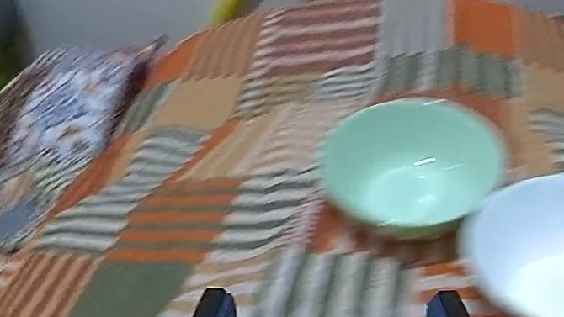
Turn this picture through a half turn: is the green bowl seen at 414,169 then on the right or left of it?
left
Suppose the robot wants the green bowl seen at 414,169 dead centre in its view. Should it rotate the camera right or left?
right
